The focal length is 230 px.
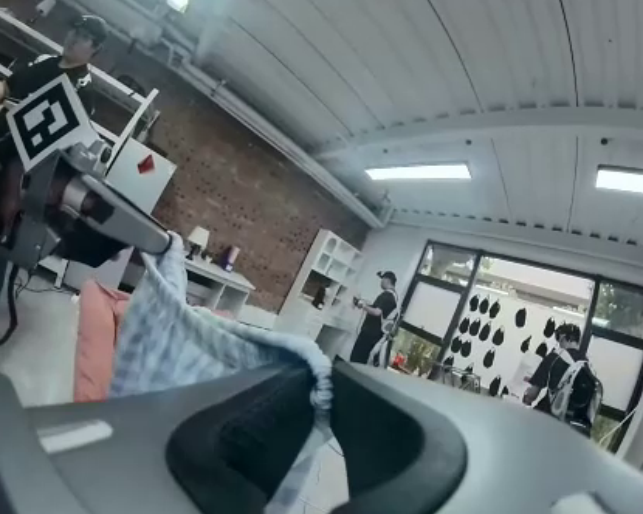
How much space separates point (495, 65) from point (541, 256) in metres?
2.653

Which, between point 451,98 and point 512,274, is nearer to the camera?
point 451,98

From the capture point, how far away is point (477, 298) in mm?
3063

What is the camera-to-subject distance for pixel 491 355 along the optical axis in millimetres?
2637

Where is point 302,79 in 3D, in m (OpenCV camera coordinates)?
(-0.209, -1.882, 2.096)

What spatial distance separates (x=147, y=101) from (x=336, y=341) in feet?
13.752

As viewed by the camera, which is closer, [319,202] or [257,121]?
[257,121]

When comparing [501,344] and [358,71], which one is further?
[501,344]

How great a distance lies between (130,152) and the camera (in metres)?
1.691

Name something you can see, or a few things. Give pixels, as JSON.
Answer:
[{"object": "garment", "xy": [177, 322]}]

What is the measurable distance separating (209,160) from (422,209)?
336.1 centimetres

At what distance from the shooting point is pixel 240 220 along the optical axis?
3120mm

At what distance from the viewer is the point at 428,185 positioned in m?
2.941

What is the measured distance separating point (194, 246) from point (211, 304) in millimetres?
735

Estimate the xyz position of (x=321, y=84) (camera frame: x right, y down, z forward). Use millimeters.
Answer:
(-9, -1793, 2070)

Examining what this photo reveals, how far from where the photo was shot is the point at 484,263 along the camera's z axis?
3.142 meters

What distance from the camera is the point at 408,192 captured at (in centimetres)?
343.7

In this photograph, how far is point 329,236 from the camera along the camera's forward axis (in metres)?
3.738
